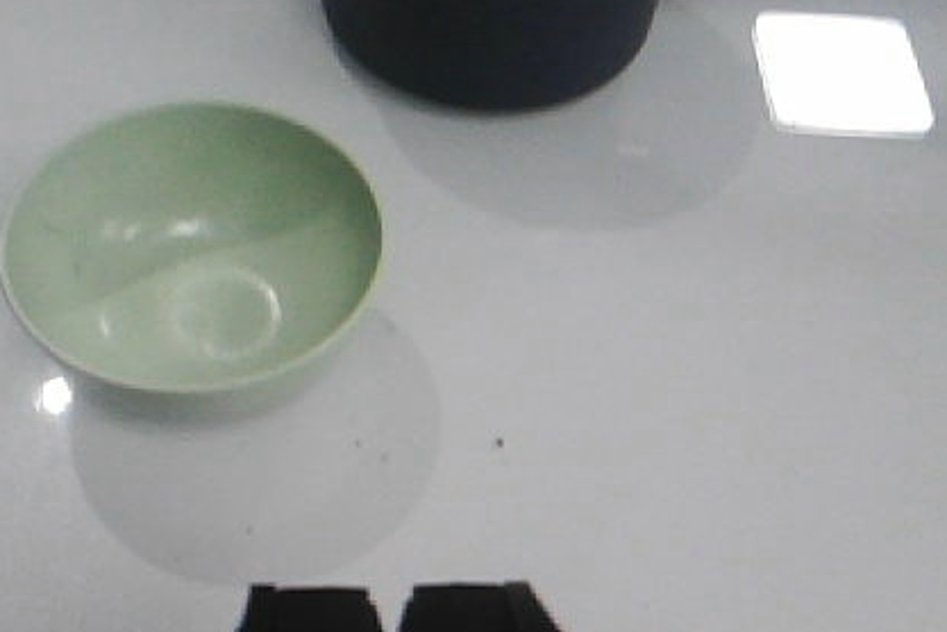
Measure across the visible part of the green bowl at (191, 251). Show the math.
Physical size ≈ 13.4 cm
Edge pixels: (1, 247), (380, 247)
Size in the image = 380 − 1 = 379 px
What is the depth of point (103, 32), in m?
0.53
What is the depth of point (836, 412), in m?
0.43
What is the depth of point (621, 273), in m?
0.46
